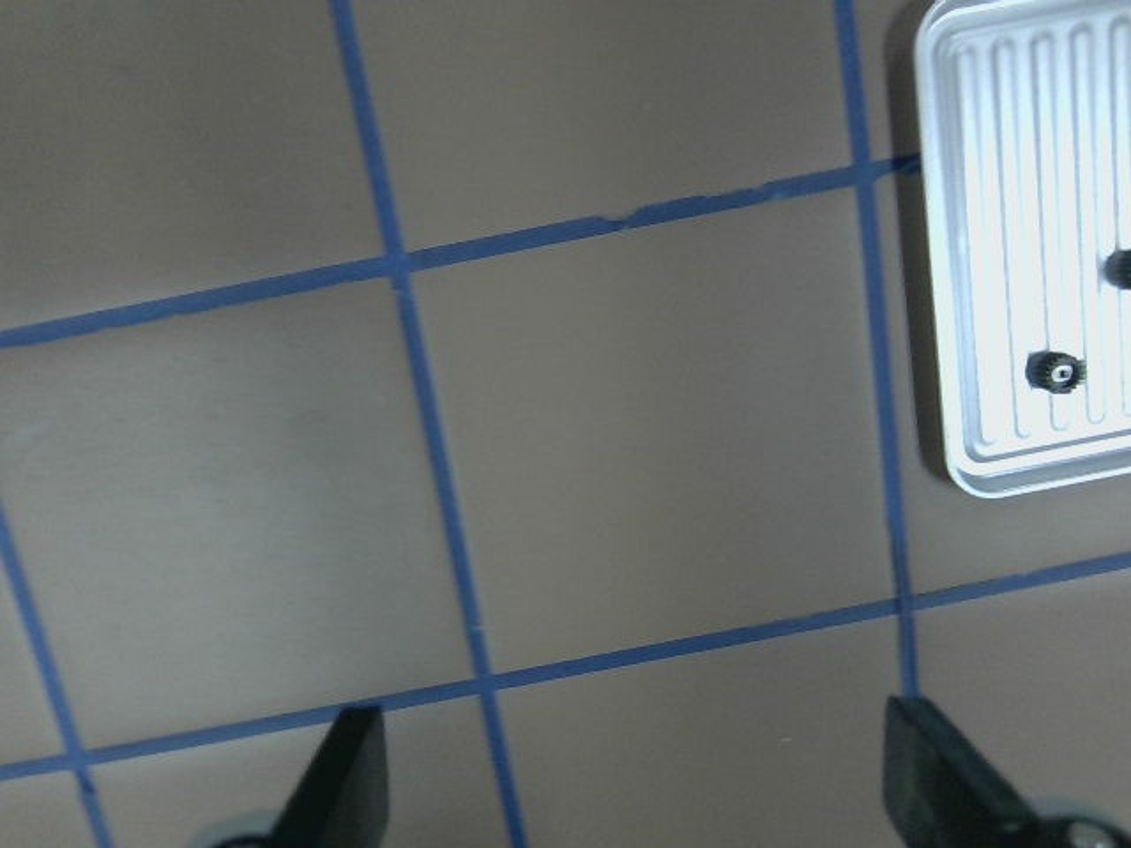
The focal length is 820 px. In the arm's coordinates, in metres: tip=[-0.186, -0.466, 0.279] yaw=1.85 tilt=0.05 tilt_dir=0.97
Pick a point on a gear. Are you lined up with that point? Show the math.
Gear: at (1054, 371)
Where the gripper would land: (574, 451)
Offset right in the image ≈ 0.254 m
Offset up in the image ≈ 0.036 m
Image right, in the arm's axes = (cos(yaw), sin(yaw)) = (cos(1.85), sin(1.85)) = (-0.276, 0.961)
Image up, in the arm's axes = (-sin(yaw), cos(yaw)) = (-0.961, -0.276)
Move = offset right · image right + offset up · image up = 0.254 · (-0.276, 0.961) + 0.036 · (-0.961, -0.276) = (-0.105, 0.234) m
Target = tip + move = (-0.186, -0.466) + (-0.105, 0.234) = (-0.291, -0.232) m
Distance to move = √((-0.105)² + 0.234²) = 0.256 m
Lined up (within 0.02 m)? 0.256 ≥ 0.02, so no
